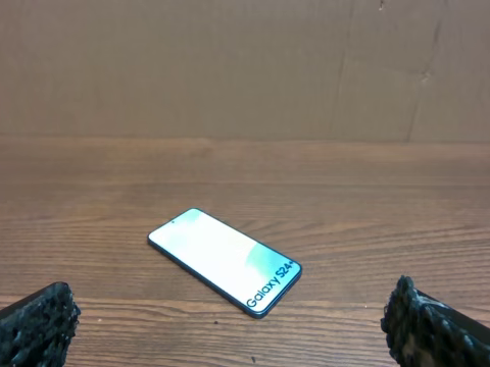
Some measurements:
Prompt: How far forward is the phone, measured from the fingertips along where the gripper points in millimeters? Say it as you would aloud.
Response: one hundred eighty-nine millimetres

